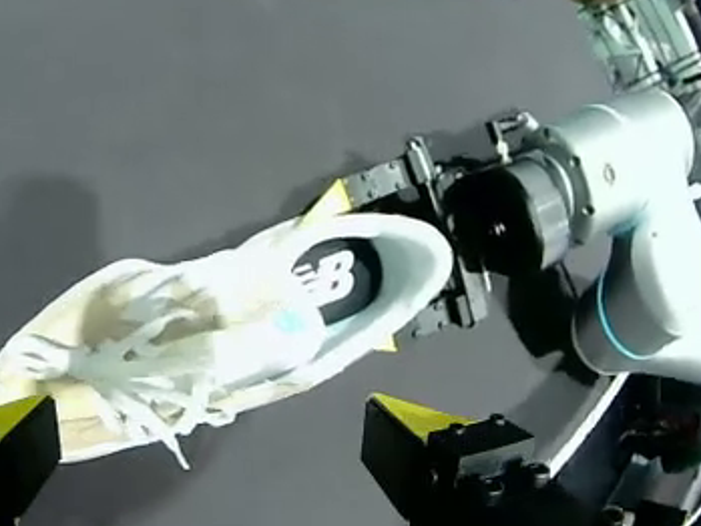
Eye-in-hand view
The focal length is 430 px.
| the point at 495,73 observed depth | 45.7 centimetres. |
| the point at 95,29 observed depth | 24.3 centimetres. |
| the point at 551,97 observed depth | 52.2 centimetres. |
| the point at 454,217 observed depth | 27.4 centimetres. |
